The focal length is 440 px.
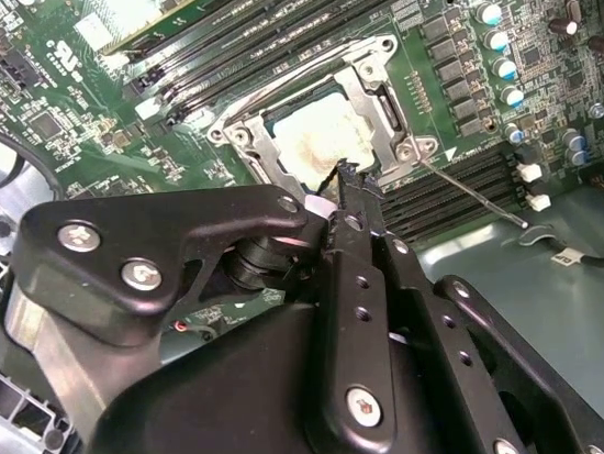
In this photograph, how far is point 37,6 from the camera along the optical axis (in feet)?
0.627

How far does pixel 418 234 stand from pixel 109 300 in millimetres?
210

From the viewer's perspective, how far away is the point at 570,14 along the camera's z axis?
185 mm

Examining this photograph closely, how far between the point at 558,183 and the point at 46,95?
269 mm

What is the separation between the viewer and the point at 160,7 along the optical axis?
19.0cm

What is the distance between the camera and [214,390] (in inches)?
2.46

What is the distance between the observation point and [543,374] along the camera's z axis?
94 millimetres

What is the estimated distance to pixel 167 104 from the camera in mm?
204

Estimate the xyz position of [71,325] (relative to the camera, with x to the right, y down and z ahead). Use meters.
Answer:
(-0.036, 0.015, 0.069)

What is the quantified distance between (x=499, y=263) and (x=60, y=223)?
217mm

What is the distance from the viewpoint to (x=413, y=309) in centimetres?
9.5

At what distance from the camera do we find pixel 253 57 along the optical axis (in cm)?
19.9

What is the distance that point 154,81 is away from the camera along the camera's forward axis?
0.201 metres

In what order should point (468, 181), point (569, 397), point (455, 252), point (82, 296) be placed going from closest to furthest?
point (82, 296), point (569, 397), point (468, 181), point (455, 252)

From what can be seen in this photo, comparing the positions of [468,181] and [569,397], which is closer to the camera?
[569,397]

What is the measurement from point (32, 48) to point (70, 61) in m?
0.017

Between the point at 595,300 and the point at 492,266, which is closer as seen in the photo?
the point at 595,300

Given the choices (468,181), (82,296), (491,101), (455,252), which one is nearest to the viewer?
(82,296)

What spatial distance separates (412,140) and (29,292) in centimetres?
18.5

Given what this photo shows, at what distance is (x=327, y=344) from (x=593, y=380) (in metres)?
0.147

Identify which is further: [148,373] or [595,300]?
[595,300]

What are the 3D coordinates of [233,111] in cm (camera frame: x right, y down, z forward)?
(-3.3, -5.6, 21.3)

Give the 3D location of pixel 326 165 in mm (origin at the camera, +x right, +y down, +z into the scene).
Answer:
(13, -31, 222)
